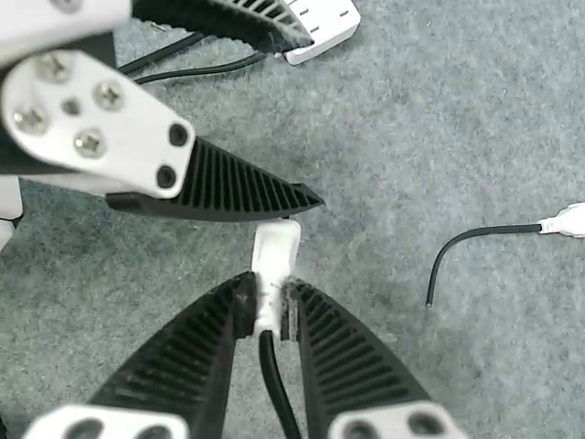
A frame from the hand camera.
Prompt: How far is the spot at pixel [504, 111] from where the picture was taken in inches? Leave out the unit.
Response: 11.5

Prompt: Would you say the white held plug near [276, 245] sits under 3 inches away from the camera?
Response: Nope.

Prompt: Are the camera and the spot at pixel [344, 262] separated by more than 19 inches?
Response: Nope.

